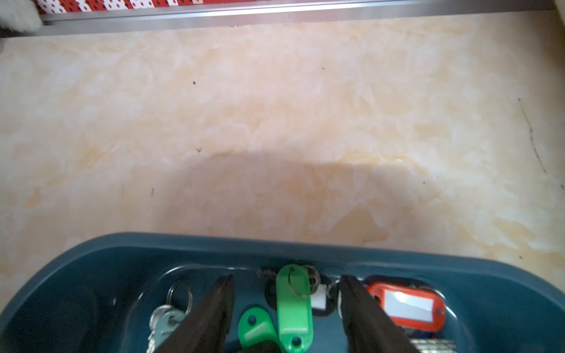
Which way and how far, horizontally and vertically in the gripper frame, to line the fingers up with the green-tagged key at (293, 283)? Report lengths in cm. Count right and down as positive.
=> 0.5, 3.1
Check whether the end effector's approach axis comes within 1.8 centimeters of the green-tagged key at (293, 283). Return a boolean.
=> false
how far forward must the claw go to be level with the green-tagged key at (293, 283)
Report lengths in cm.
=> 2.4
